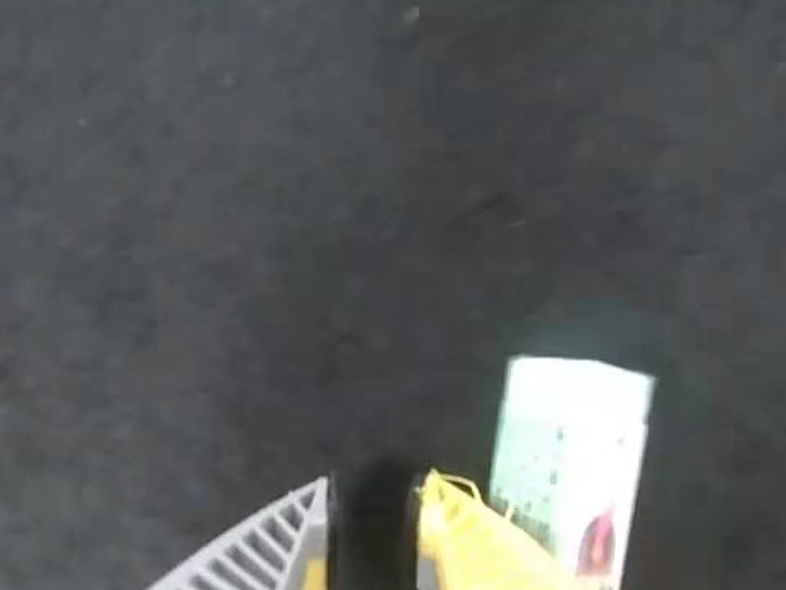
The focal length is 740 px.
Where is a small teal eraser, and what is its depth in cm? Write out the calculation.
Location: (573, 451)
Endpoints: (492, 466), (635, 492)
Size in pixels = √((635 - 492)² + (492 - 466)²) = 145 px
Real size ≈ 2.7 cm
Depth = focal length × real size / size in pixels = 740 × 2.7 / 145 = 13.8 cm
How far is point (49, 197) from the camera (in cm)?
14.7
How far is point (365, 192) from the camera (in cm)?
14.2
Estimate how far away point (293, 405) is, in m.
0.143
